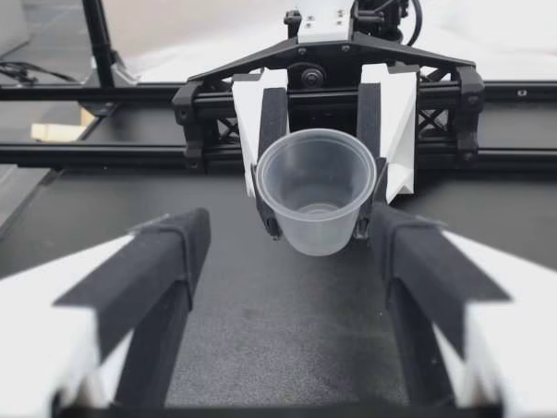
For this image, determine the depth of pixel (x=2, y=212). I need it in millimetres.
I'd estimate 577 millimetres.
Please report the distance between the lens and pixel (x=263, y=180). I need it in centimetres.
Somewhere near 21.7 centimetres.
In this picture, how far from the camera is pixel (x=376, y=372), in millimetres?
385 millimetres, roughly.
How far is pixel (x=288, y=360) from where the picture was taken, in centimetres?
Around 39.7 centimetres.
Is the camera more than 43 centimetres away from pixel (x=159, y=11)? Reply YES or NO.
YES
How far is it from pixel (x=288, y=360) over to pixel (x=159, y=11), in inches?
Estimated: 20.6 inches.
